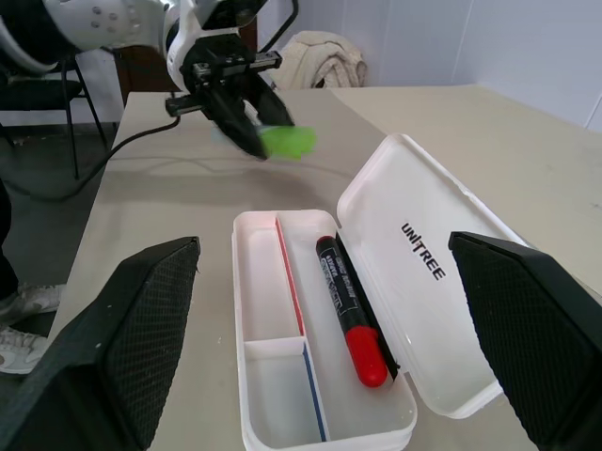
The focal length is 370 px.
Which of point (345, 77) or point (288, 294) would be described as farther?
point (345, 77)

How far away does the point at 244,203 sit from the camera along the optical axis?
374mm

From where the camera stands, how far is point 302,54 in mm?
1238

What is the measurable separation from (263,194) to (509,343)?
1.070 feet

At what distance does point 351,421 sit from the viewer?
0.20 metres

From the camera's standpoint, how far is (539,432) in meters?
0.07

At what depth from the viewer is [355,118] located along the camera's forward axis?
0.60 metres

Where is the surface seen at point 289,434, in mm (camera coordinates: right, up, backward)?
(-3, -114, -197)

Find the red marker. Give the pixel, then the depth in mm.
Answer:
[353,315], 239 mm

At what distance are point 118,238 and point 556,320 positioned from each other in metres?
0.33

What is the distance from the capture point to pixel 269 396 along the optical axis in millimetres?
215

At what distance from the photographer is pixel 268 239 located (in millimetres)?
330

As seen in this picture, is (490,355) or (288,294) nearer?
(490,355)

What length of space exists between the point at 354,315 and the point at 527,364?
17.3 centimetres

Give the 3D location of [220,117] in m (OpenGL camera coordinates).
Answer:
(-0.058, 0.082, -0.287)

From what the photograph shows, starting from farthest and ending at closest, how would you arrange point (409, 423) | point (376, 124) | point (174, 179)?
1. point (376, 124)
2. point (174, 179)
3. point (409, 423)

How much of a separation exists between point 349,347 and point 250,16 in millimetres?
254

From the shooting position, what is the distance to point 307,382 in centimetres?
22.3
